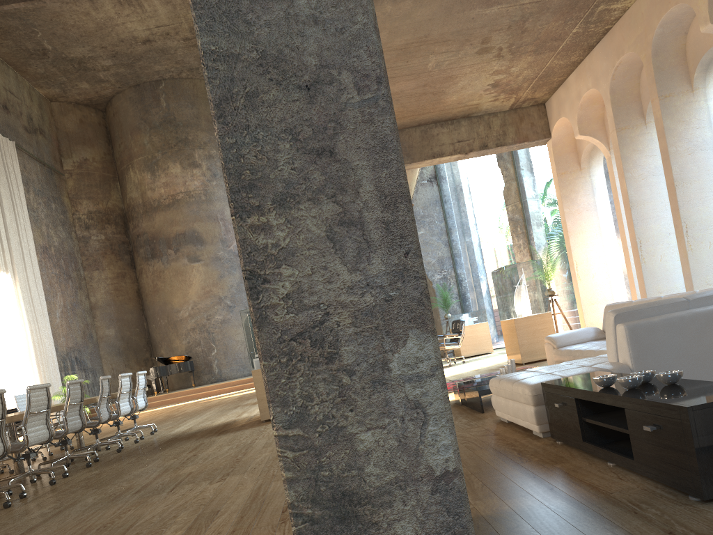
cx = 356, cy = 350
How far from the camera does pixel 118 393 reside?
8.73 m

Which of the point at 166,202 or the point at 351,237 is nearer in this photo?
the point at 351,237

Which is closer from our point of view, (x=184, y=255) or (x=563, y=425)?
(x=563, y=425)

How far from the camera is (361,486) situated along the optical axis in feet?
4.98

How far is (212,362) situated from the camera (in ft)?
73.5

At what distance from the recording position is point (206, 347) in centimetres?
2241

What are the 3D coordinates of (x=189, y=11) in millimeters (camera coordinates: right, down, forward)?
(-5027, -10208, 18445)

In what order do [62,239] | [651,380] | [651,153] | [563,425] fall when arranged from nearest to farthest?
1. [651,380]
2. [563,425]
3. [651,153]
4. [62,239]

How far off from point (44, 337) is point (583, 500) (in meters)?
18.4

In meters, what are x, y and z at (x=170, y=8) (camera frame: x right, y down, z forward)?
(-5.50, -10.11, 18.08)

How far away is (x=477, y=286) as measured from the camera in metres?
28.2

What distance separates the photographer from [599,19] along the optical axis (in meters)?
6.82

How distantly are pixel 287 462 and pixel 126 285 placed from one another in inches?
935

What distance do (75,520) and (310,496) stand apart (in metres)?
3.33

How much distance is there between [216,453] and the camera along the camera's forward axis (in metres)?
6.11

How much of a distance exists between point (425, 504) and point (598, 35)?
24.7 feet

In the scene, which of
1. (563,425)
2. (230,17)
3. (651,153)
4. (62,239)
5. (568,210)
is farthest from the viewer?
(62,239)

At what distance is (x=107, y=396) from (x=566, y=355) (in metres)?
5.92

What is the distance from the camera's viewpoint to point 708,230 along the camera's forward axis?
6520mm

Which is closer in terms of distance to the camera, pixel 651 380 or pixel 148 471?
pixel 651 380

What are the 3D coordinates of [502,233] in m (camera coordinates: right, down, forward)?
(7.58, -6.06, 31.80)

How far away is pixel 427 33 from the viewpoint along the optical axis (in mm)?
6376

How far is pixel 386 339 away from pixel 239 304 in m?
21.8
